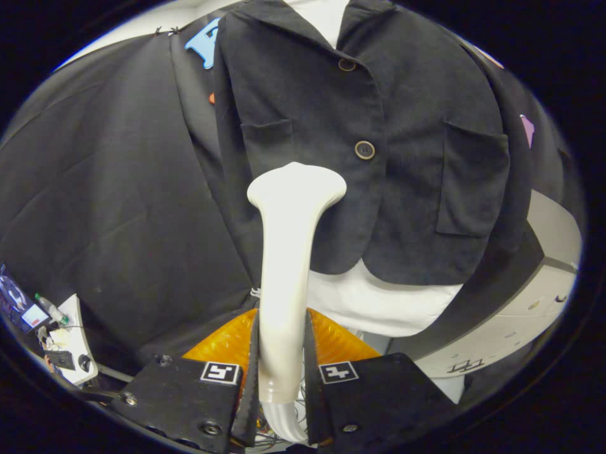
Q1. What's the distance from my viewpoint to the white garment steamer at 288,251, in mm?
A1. around 134 mm

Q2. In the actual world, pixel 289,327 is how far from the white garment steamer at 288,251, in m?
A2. around 0.057 m

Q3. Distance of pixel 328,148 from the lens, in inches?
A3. around 7.9 in

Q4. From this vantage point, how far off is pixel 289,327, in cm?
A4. around 10.9 cm

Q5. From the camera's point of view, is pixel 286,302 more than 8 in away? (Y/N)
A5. N

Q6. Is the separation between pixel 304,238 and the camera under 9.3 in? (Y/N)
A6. Y

